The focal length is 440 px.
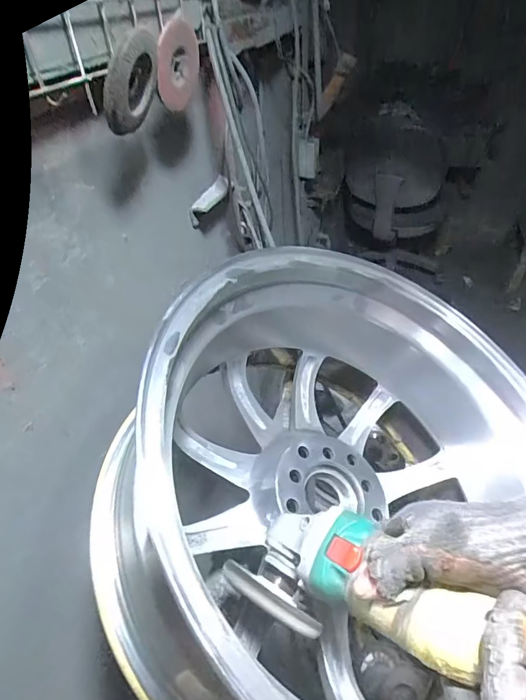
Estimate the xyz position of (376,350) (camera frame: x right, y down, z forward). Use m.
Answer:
(0.149, 0.000, 0.579)

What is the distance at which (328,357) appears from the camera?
1.953 ft

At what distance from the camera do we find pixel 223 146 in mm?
698

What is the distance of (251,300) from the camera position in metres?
0.464

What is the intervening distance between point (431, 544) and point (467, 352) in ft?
1.017

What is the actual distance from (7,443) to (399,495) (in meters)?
0.455

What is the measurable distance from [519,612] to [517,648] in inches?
0.88

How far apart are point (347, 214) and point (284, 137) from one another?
605 millimetres

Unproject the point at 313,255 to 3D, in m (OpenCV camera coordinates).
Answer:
(0.056, -0.106, 0.492)

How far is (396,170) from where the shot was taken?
156.8cm

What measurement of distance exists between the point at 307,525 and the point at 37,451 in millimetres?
303

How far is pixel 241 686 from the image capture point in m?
0.231

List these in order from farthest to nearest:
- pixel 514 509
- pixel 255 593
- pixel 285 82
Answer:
pixel 285 82, pixel 255 593, pixel 514 509

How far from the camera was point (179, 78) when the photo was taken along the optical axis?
51.8 centimetres

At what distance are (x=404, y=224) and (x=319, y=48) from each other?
2.798 feet

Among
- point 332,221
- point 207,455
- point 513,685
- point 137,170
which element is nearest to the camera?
point 513,685

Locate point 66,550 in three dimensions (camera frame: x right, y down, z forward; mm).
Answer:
(-235, 239, 526)

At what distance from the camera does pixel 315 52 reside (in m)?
1.027

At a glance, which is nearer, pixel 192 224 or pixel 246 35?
pixel 192 224

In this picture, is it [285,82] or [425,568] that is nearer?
[425,568]

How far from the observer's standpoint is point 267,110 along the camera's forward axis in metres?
1.021

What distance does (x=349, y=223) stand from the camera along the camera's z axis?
1.689 metres
